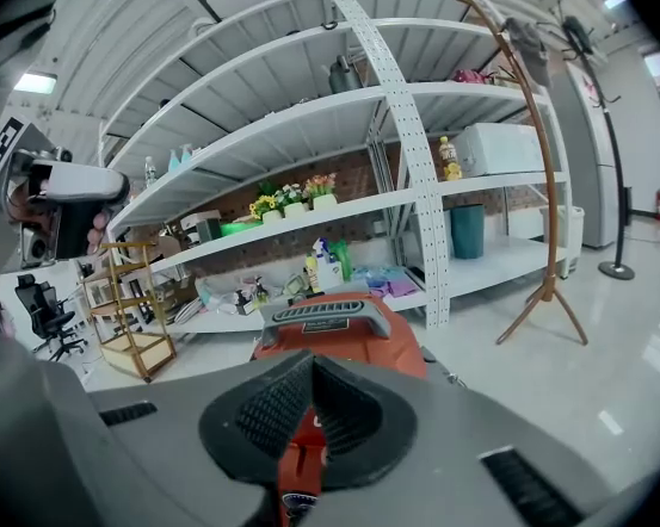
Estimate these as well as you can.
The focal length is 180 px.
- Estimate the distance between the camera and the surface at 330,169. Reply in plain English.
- That's 48 inches.
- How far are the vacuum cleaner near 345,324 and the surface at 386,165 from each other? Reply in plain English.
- Somewhere around 48 inches.
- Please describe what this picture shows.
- A wide-angle view from a gripper shows a red appliance with a grey handle in front of white metal shelves holding potted flowers, bottles and other household items, with coat stands to the right and a wooden rack and an office chair to the left.
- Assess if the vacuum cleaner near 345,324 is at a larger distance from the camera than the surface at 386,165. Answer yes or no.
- no
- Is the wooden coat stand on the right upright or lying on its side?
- Upright
